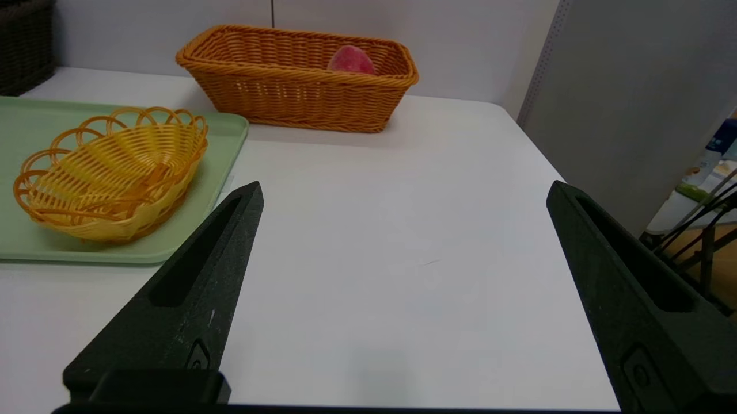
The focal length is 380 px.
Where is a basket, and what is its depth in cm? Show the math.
Position in the image: (257, 66)
Edge pixels: (185, 68), (407, 89)
Span in pixels = √((407 − 185)² + (89 − 68)²) = 223 px
Real span ≈ 25.5 cm
Depth = focal length × real span / span in pixels = 380 × 25.5 / 223 = 43.5 cm
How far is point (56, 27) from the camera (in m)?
0.56
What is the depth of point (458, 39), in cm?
60.1
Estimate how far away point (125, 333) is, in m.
0.07
